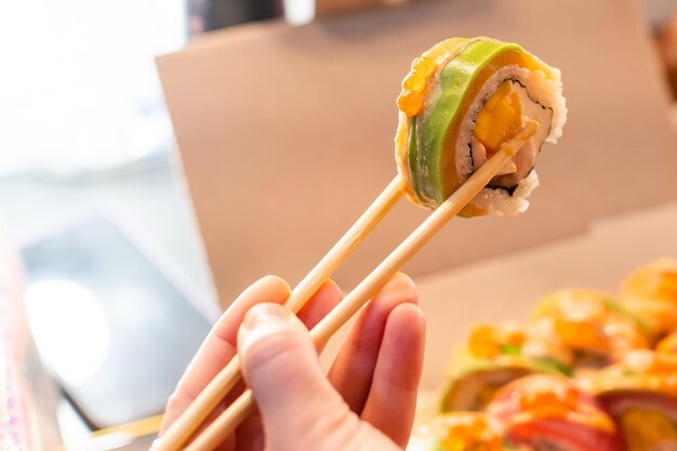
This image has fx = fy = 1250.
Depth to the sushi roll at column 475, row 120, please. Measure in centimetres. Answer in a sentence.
From the viewpoint of this photo, the sushi roll at column 475, row 120 is 30.8 centimetres away.

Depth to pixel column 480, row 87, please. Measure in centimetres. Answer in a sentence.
From the viewpoint of this photo, pixel column 480, row 87 is 30.5 centimetres away.

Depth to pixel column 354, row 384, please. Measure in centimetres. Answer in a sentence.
From the viewpoint of this photo, pixel column 354, row 384 is 33.9 centimetres away.

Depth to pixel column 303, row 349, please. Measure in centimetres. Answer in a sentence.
From the viewpoint of this photo, pixel column 303, row 349 is 27.6 centimetres away.

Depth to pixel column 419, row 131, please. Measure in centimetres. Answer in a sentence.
From the viewpoint of this photo, pixel column 419, row 131 is 30.6 centimetres away.

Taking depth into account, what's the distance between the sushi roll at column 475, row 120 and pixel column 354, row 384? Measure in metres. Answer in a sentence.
The estimated distance from pixel column 354, row 384 to the sushi roll at column 475, row 120 is 0.081 metres.

